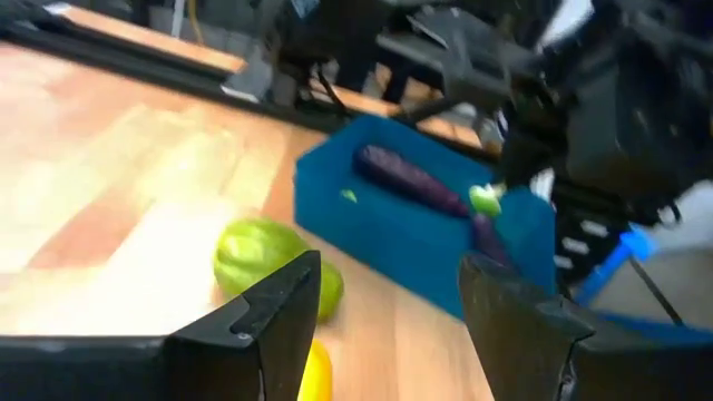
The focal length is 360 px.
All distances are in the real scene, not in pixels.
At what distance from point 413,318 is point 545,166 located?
6.63 inches

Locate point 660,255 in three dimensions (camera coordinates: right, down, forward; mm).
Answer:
(563, 96, 670)

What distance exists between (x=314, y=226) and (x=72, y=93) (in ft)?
1.105

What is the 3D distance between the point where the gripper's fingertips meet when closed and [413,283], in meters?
0.241

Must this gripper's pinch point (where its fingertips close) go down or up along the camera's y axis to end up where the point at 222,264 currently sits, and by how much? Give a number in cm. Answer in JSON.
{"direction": "down", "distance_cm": 2.4}

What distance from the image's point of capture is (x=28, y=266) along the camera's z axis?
256 millimetres

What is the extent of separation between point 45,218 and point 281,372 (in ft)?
1.063

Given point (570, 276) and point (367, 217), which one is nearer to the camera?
point (367, 217)

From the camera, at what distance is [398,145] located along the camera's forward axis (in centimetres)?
47.4

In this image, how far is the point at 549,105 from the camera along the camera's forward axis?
0.222 meters

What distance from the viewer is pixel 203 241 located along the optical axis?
0.319 metres

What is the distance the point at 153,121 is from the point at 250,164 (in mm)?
128

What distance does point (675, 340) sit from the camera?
552mm

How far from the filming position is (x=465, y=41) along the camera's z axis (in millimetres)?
220

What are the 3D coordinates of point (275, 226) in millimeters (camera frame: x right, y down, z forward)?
(-65, 17, 280)

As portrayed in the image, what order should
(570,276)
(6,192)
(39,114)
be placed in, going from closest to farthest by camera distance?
(6,192) → (39,114) → (570,276)

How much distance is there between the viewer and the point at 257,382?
0.059 metres

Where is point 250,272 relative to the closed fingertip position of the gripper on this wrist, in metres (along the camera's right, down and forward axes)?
(-0.086, 0.028, 0.141)

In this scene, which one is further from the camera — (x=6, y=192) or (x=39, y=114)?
(x=39, y=114)

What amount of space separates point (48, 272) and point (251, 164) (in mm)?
214

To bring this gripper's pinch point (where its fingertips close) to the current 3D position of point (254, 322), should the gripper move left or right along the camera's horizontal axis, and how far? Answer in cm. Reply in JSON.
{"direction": "left", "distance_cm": 2.8}

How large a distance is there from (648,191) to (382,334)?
0.690 ft

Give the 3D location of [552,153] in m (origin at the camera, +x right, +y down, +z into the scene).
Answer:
(0.138, -0.037, 0.257)

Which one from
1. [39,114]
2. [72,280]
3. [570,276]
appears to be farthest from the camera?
[570,276]

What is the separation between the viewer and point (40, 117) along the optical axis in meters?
0.372

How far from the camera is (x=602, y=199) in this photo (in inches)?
22.87

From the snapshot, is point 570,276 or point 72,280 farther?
point 570,276
